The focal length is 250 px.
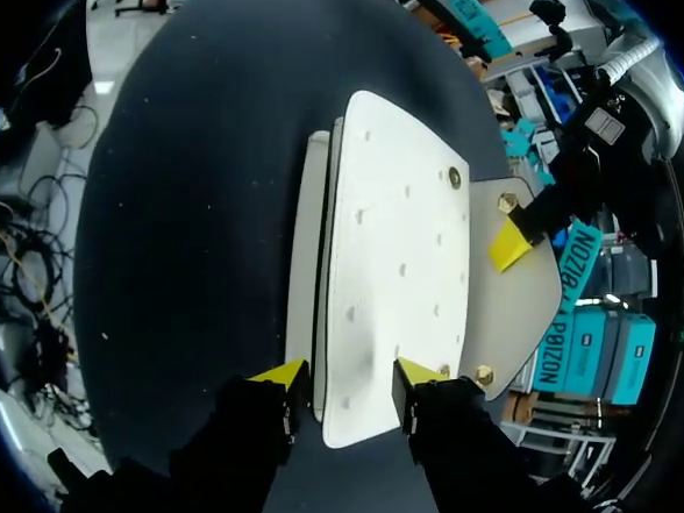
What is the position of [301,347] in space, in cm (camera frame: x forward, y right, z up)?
(12.8, -2.2, -4.9)

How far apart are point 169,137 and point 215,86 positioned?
5.3 centimetres

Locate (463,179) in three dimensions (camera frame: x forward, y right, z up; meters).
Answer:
(0.181, 0.100, 0.065)

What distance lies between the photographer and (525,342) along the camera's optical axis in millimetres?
139

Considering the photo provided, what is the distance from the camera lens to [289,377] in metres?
0.09

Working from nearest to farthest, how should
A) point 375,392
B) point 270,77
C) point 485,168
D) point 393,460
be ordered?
1. point 375,392
2. point 270,77
3. point 393,460
4. point 485,168

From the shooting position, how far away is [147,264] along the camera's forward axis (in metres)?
0.11

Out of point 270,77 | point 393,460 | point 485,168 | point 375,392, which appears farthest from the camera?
point 485,168

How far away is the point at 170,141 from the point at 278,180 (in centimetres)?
8.0

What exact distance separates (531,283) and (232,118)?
0.24 metres

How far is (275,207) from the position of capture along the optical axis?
15.4cm

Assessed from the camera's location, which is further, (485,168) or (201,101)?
(485,168)

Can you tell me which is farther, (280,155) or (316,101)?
(316,101)

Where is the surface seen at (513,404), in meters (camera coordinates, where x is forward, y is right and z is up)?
(0.715, 0.724, -0.619)

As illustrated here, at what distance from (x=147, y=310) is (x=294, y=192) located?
12.1 cm

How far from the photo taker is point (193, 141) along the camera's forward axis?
0.403 feet

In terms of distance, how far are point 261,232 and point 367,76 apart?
8.26 inches

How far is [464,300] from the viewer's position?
174 mm

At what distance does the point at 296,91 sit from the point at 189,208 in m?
0.13

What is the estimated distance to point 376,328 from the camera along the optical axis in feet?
0.39

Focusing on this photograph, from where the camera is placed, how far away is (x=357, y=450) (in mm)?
174

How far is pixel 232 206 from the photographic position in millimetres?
137

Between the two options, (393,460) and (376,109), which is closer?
(376,109)
